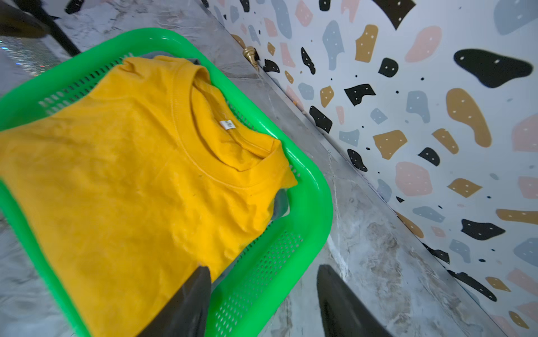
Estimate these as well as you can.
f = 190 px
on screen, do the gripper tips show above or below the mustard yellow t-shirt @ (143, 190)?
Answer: Below
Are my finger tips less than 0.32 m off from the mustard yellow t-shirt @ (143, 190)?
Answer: Yes
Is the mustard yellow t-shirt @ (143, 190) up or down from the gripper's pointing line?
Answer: Down
